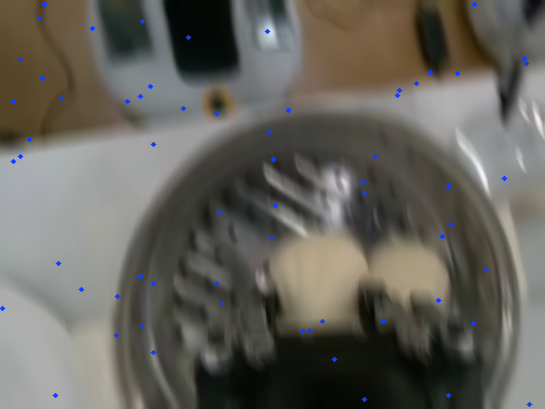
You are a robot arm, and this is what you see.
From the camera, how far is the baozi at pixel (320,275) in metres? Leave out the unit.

0.219

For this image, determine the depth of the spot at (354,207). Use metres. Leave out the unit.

0.334

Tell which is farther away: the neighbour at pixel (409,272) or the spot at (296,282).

neighbour at pixel (409,272)

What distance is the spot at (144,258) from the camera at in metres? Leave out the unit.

0.263

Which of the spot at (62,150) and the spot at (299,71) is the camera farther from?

spot at (299,71)

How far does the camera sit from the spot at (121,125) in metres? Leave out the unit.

1.175

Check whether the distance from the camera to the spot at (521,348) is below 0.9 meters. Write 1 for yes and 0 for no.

1

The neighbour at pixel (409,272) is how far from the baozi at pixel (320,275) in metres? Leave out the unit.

0.112

